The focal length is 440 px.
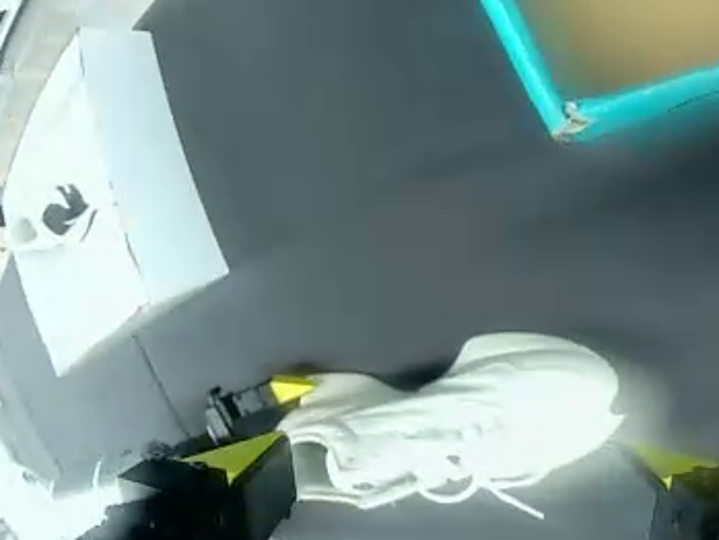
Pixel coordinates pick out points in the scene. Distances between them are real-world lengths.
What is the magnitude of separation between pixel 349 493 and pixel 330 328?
5.56 inches

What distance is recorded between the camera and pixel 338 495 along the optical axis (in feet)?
1.044

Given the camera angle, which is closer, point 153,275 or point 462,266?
point 462,266

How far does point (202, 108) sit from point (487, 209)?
0.284m

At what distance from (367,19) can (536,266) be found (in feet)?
0.714

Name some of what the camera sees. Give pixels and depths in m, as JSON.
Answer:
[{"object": "sneaker", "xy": [470, 405], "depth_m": 0.252}]

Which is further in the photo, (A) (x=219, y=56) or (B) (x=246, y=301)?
(B) (x=246, y=301)

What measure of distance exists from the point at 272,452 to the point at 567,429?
0.206 meters

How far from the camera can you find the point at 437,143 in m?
0.286

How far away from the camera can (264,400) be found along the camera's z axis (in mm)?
371

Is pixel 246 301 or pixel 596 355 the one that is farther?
pixel 246 301

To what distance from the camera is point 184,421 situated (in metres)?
0.558

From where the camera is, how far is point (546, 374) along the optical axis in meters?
0.243

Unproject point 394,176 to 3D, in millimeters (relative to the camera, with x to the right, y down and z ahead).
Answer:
(24, -67, 307)

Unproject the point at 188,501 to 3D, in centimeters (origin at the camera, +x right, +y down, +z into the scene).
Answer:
(-3.6, 4.4, 7.2)

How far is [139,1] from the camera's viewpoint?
1.292 feet

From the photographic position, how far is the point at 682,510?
52 millimetres

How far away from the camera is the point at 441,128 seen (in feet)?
0.923
